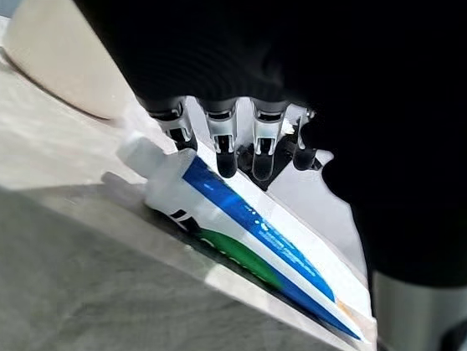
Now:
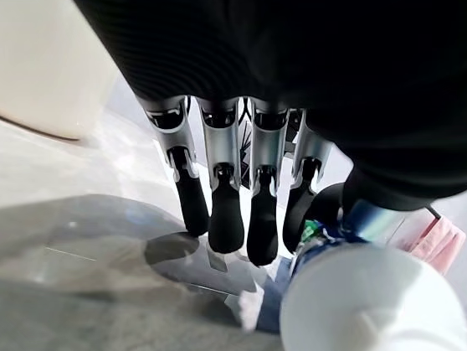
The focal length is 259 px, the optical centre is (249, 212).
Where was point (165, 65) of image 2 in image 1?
on the gripper
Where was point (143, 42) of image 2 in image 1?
on the gripper
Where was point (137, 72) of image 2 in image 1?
on the gripper
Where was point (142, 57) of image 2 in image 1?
on the gripper
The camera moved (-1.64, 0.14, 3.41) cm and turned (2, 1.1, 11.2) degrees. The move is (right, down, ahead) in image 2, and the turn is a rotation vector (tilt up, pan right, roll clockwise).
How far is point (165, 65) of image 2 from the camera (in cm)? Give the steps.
Same point in image 1: it moves with the camera, so can't triangulate
Depth by eye ≈ 6.7 cm
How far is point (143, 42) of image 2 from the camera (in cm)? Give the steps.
Same point in image 1: it moves with the camera, so can't triangulate
Depth by eye ≈ 6.0 cm
